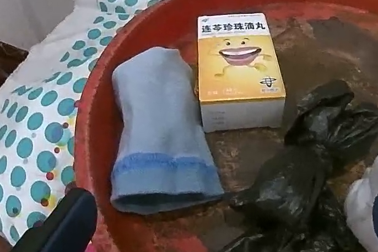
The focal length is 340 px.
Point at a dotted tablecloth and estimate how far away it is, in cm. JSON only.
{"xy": [27, 128], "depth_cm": 34.3}
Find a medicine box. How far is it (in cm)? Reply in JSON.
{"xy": [240, 73], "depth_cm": 20.7}
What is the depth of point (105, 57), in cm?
20.6
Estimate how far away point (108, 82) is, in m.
0.200
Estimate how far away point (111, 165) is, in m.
0.175
